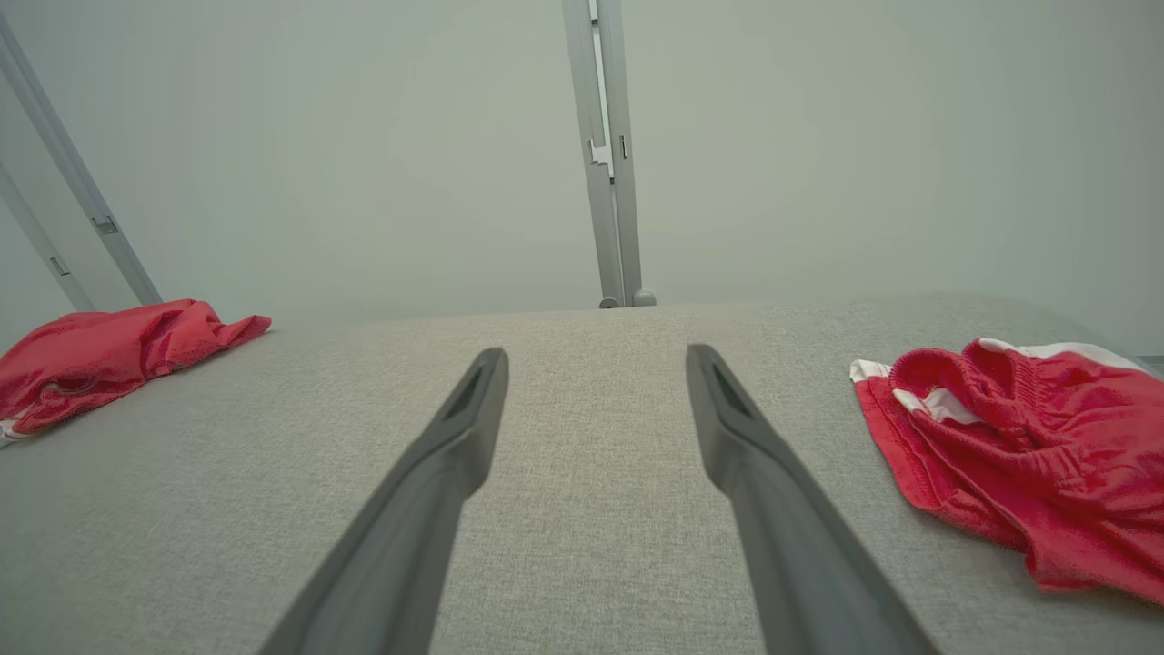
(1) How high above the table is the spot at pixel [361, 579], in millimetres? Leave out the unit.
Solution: 155
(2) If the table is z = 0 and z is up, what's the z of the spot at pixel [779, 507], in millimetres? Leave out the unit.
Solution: 147
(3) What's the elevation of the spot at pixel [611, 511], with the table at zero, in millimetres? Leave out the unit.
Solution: 0
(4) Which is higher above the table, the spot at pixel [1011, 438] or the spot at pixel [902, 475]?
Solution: spot at pixel [1011, 438]
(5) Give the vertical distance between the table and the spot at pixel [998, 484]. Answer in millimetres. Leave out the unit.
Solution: 20
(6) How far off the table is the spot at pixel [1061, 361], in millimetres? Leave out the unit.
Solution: 31
